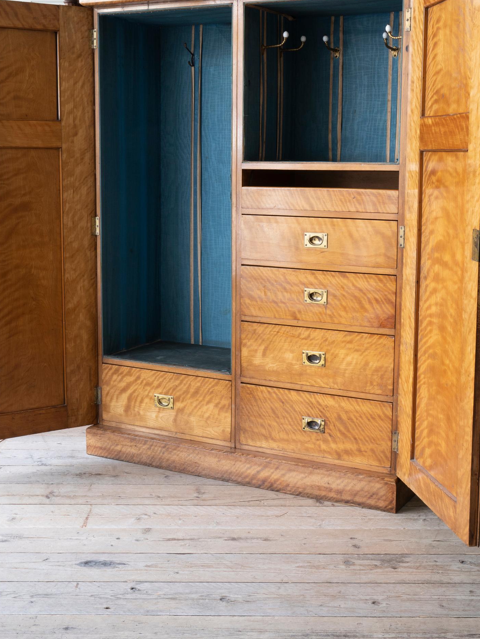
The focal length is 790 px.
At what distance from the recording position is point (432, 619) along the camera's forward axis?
2.34 m

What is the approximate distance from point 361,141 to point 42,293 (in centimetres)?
154

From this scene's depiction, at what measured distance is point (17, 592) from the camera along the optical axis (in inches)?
96.1

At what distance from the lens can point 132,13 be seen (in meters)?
3.19

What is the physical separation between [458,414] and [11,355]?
1.79 meters

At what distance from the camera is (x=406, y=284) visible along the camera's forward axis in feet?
9.21

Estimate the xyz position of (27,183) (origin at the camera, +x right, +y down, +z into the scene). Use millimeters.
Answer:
(-861, -551, 3156)

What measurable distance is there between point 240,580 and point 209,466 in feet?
2.64

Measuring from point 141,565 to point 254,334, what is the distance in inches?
39.6

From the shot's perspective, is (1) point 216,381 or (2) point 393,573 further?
(1) point 216,381

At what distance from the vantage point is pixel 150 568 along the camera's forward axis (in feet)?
8.53

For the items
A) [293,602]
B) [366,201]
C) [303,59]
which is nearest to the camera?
[293,602]

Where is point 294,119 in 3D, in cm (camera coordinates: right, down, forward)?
(25, -92, 359)

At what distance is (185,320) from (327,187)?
1.03 meters

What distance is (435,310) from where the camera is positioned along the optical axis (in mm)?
2607

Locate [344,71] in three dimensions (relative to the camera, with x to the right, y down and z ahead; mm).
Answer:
(461, -1098, 3451)

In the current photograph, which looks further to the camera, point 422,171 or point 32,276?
point 32,276

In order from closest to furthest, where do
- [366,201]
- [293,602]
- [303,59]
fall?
[293,602], [366,201], [303,59]

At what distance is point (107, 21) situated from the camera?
3309mm

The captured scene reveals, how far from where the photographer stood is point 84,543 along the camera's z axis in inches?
108

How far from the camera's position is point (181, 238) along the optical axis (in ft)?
12.7

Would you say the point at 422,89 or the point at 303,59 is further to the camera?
the point at 303,59

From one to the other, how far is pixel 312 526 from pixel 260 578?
402 mm
